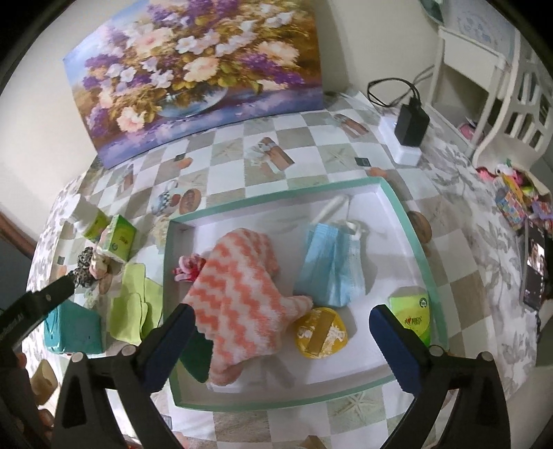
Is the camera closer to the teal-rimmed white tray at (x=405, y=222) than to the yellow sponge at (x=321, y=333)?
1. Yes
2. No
2.

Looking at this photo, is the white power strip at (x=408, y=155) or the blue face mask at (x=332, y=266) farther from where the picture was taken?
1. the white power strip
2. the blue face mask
1.

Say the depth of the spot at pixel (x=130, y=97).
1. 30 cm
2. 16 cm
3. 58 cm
1.

